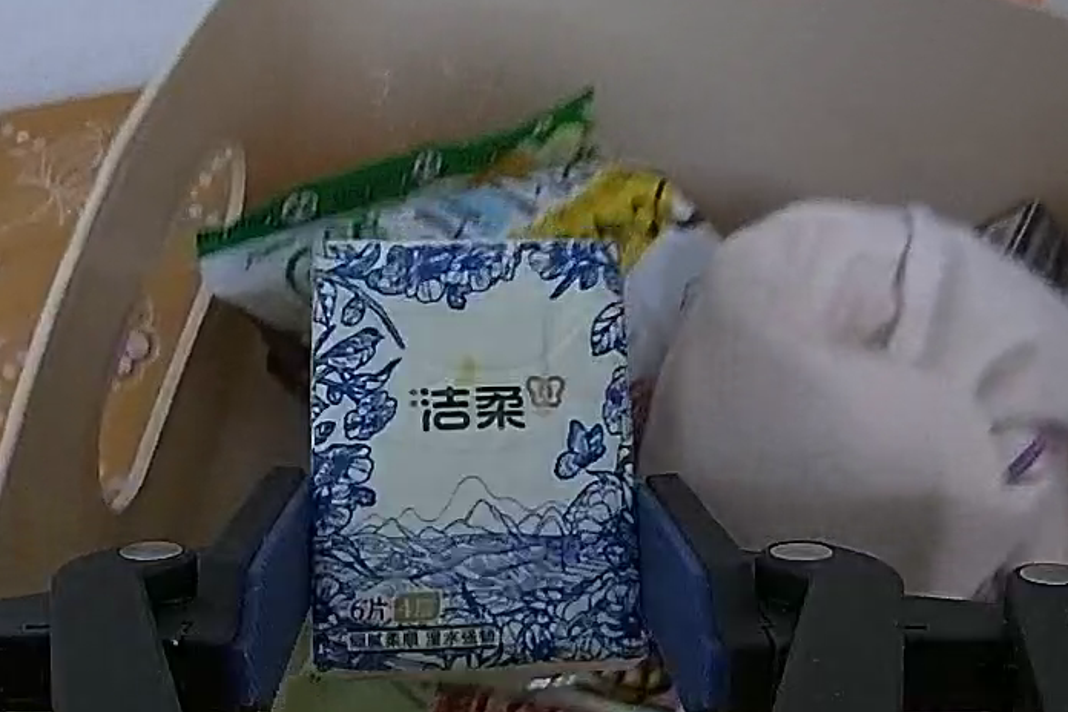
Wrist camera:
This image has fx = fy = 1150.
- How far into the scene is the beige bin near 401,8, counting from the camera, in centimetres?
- 26.9 centimetres, roughly.
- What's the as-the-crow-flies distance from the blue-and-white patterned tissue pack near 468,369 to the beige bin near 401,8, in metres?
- Approximately 0.153 metres.
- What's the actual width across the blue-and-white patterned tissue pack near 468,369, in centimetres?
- Close to 3.8 centimetres.
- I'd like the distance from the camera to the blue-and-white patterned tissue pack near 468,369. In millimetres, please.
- Roughly 134 millimetres from the viewpoint.
